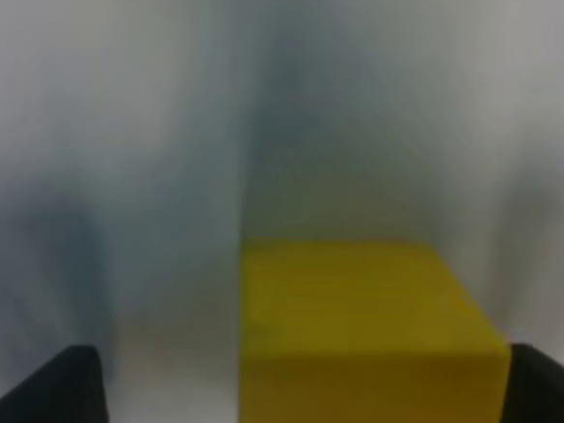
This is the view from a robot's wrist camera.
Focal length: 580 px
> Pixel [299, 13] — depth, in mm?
123 millimetres
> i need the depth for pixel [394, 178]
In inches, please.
5.3 inches
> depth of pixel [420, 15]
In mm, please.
125 millimetres
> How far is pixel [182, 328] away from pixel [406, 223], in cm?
6.0 centimetres
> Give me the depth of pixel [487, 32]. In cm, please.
12.7 centimetres
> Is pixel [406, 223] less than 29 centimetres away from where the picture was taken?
yep
